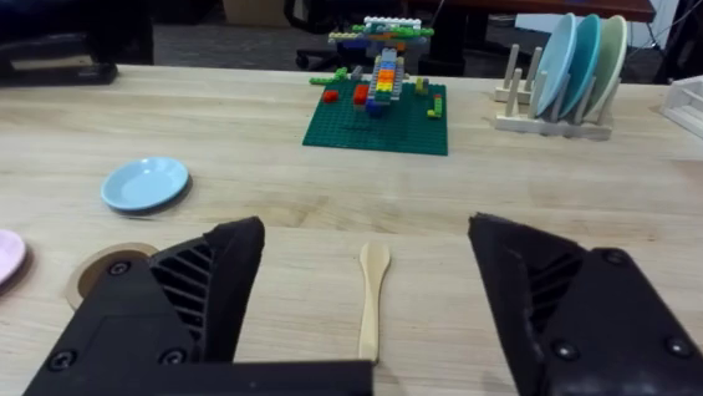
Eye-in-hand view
Q: the depth at pixel column 350, row 20, in inches?
A: 79.9 in
Q: Say the depth of pixel column 518, row 10. Use inches.
A: 47.4 in
Q: Estimate the camera's range to pixel column 127, row 191. Use inches.
A: 17.5 in
Q: I'd like the distance from the camera to pixel column 676, row 273. Use inches.
A: 14.2 in
Q: Estimate, in the real 3D scene, the distance from pixel column 27, row 244 to pixel column 127, row 191. Use inches.
A: 3.6 in
